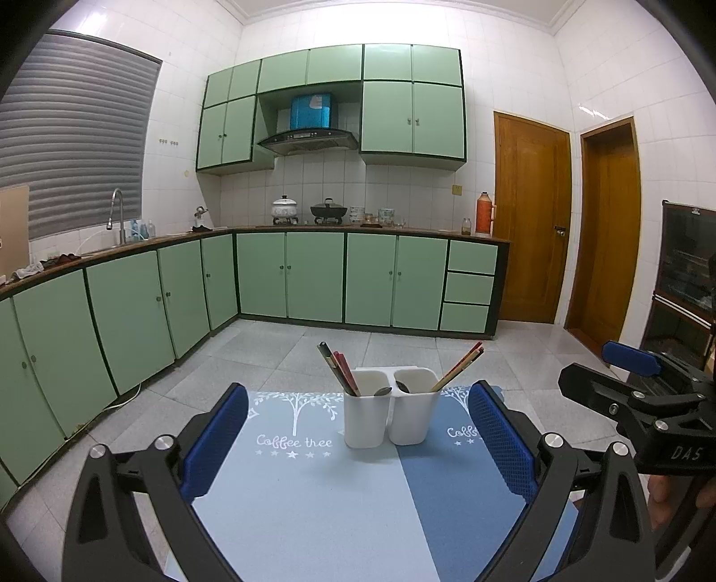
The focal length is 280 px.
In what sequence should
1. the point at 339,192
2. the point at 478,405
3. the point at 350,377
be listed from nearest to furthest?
1. the point at 478,405
2. the point at 350,377
3. the point at 339,192

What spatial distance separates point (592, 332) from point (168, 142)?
13.823 ft

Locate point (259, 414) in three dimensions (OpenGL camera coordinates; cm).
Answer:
(-19.1, -21.2, -47.7)

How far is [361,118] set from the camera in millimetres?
1723

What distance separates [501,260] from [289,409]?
1834 mm

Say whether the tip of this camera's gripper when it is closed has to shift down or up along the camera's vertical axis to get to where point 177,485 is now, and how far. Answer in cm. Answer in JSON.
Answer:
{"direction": "down", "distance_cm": 1.7}

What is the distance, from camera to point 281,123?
2.196m

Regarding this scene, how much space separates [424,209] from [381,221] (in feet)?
1.868

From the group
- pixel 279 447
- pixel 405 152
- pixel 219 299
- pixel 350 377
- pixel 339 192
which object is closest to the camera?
pixel 350 377

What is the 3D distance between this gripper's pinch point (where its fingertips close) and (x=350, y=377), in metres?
0.226

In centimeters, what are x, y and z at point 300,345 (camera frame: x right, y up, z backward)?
(-40.6, -28.5, -188.1)

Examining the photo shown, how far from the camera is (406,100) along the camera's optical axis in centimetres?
161.8

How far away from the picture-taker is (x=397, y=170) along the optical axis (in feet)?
7.272

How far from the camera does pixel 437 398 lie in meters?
0.396

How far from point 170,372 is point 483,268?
2.232 metres

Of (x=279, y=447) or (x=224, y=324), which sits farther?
(x=224, y=324)

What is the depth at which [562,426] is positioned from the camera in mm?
1015

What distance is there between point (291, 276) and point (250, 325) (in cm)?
54.0

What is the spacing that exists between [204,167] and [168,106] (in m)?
0.740

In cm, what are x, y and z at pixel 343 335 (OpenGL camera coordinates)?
(-11.4, -23.3, -206.0)

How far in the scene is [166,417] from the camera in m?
1.011

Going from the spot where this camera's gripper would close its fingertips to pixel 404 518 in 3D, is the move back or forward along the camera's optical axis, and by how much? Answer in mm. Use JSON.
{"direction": "forward", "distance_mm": 155}

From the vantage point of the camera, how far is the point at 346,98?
1.940 m

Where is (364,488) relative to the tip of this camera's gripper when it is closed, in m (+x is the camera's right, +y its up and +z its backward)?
(0.010, -0.235, -0.208)

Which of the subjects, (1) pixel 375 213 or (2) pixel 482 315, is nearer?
(2) pixel 482 315

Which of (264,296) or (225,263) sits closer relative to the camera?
(225,263)

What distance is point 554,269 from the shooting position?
225.6 centimetres
